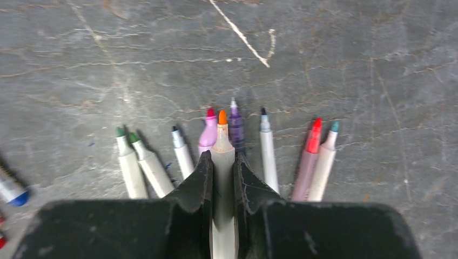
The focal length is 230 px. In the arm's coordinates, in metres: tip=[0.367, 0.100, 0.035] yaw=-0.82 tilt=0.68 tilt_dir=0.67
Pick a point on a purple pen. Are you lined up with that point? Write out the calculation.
Purple pen: at (236, 120)
Going straight down, the gripper lands at: (225, 156)
Offset right in the image ≈ 0.010 m
Offset up in the image ≈ 0.019 m
Image right, in the arm's axes = (cos(yaw), sin(yaw)) = (cos(-0.82), sin(-0.82)) = (0.682, -0.731)
Image up, in the arm's axes = (-sin(yaw), cos(yaw)) = (0.731, 0.682)
Move = offset right × image right + offset up × image up = 0.010 × (0.682, -0.731) + 0.019 × (0.731, 0.682) = (0.021, 0.006) m
Target = tip + move = (0.367, 0.100) + (0.021, 0.006) = (0.388, 0.106) m
Distance to move = √(0.021² + 0.006²) = 0.022 m
Lined up (within 0.02 m)? 0.022 ≥ 0.02, so no
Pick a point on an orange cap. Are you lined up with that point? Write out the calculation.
Orange cap: at (221, 120)
Going straight down, the gripper lands at: (225, 156)
Offset right in the image ≈ -0.001 m
Offset up in the image ≈ 0.020 m
Image right, in the arm's axes = (cos(yaw), sin(yaw)) = (cos(-0.82), sin(-0.82)) = (0.682, -0.731)
Image up, in the arm's axes = (-sin(yaw), cos(yaw)) = (0.731, 0.682)
Move = offset right × image right + offset up × image up = -0.001 × (0.682, -0.731) + 0.020 × (0.731, 0.682) = (0.014, 0.014) m
Target = tip + move = (0.367, 0.100) + (0.014, 0.014) = (0.381, 0.114) m
Distance to move = √(0.014² + 0.014²) = 0.01980 m
Lined up (within 0.02 m)? 0.01980 < 0.02, so yes
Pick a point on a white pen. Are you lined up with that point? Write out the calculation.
White pen: at (269, 165)
Going straight down, the gripper lands at: (225, 156)
Offset right in the image ≈ 0.036 m
Offset up in the image ≈ -0.016 m
Image right, in the arm's axes = (cos(yaw), sin(yaw)) = (cos(-0.82), sin(-0.82)) = (0.682, -0.731)
Image up, in the arm's axes = (-sin(yaw), cos(yaw)) = (0.731, 0.682)
Move = offset right × image right + offset up × image up = 0.036 × (0.682, -0.731) + (-0.016) × (0.731, 0.682) = (0.013, -0.037) m
Target = tip + move = (0.367, 0.100) + (0.013, -0.037) = (0.380, 0.063) m
Distance to move = √(0.013² + (-0.037)²) = 0.039 m
Lined up (within 0.02 m)? 0.039 ≥ 0.02, so no
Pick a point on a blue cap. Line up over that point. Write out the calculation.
Blue cap: at (18, 202)
Going straight down, the gripper lands at: (225, 156)
Offset right in the image ≈ -0.153 m
Offset up in the image ≈ -0.041 m
Image right, in the arm's axes = (cos(yaw), sin(yaw)) = (cos(-0.82), sin(-0.82)) = (0.682, -0.731)
Image up, in the arm's axes = (-sin(yaw), cos(yaw)) = (0.731, 0.682)
Move = offset right × image right + offset up × image up = -0.153 × (0.682, -0.731) + (-0.041) × (0.731, 0.682) = (-0.134, 0.084) m
Target = tip + move = (0.367, 0.100) + (-0.134, 0.084) = (0.233, 0.184) m
Distance to move = √((-0.134)² + 0.084²) = 0.158 m
Lined up before the move (within 0.02 m)? 0.158 ≥ 0.02, so no
